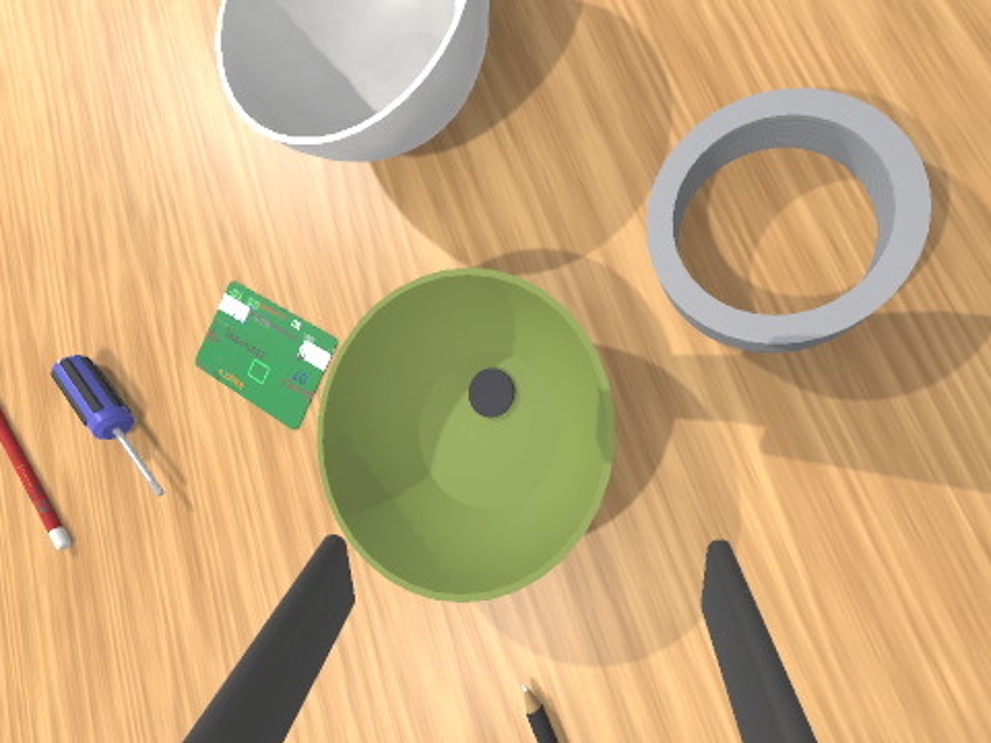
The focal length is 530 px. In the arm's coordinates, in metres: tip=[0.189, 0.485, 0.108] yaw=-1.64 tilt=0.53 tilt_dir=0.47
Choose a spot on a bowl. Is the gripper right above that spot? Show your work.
Bowl: at (455, 463)
Where the gripper would land: (612, 512)
Gap right in the image ≈ -0.073 m
Gap up in the image ≈ 0.019 m
Image right, in the arm's axes = (cos(yaw), sin(yaw)) = (cos(-1.64), sin(-1.64)) = (-0.069, -0.998)
Image up, in the arm's axes = (-sin(yaw), cos(yaw)) = (0.998, -0.069)
Move = gap right · image right + gap up · image up = -0.073 · (-0.069, -0.998) + 0.019 · (0.998, -0.069) = (0.024, 0.072) m
Target = tip + move = (0.189, 0.485) + (0.024, 0.072) = (0.213, 0.557) m
Length of the move = √(0.024² + 0.072²) = 0.076 m
Lined up (within 0.02 m)? 0.076 ≥ 0.02, so no
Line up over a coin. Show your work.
Coin: at (492, 393)
Where the gripper would land: (612, 512)
Gap right in the image ≈ -0.055 m
Gap up in the image ≈ 0.051 m
Image right, in the arm's axes = (cos(yaw), sin(yaw)) = (cos(-1.64), sin(-1.64)) = (-0.069, -0.998)
Image up, in the arm's axes = (-sin(yaw), cos(yaw)) = (0.998, -0.069)
Move = gap right · image right + gap up · image up = -0.055 · (-0.069, -0.998) + 0.051 · (0.998, -0.069) = (0.055, 0.051) m
Target = tip + move = (0.189, 0.485) + (0.055, 0.051) = (0.244, 0.536) m
Length of the move = √(0.055² + 0.051²) = 0.075 m
Lined up before the move (within 0.02 m)? 0.075 ≥ 0.02, so no
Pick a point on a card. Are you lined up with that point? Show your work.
Card: at (265, 353)
Where the gripper would land: (612, 512)
Gap right in the image ≈ -0.194 m
Gap up in the image ≈ 0.075 m
Image right, in the arm's axes = (cos(yaw), sin(yaw)) = (cos(-1.64), sin(-1.64)) = (-0.069, -0.998)
Image up, in the arm's axes = (-sin(yaw), cos(yaw)) = (0.998, -0.069)
Move = gap right · image right + gap up · image up = -0.194 · (-0.069, -0.998) + 0.075 · (0.998, -0.069) = (0.088, 0.188) m
Target = tip + move = (0.189, 0.485) + (0.088, 0.188) = (0.277, 0.673) m
Length of the move = √(0.088² + 0.188²) = 0.208 m
Lined up (within 0.02 m)? 0.208 ≥ 0.02, so no
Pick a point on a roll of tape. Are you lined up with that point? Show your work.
Roll of tape: at (816, 133)
Where the gripper would land: (612, 512)
Gap right in the image ≈ 0.083 m
Gap up in the image ≈ 0.149 m
Image right, in the arm's axes = (cos(yaw), sin(yaw)) = (cos(-1.64), sin(-1.64)) = (-0.069, -0.998)
Image up, in the arm's axes = (-sin(yaw), cos(yaw)) = (0.998, -0.069)
Move = gap right · image right + gap up · image up = 0.083 · (-0.069, -0.998) + 0.149 · (0.998, -0.069) = (0.143, -0.093) m
Target = tip + move = (0.189, 0.485) + (0.143, -0.093) = (0.332, 0.392) m
Length of the move = √(0.143² + (-0.093)²) = 0.171 m
Lined up (within 0.02 m)? 0.171 ≥ 0.02, so no
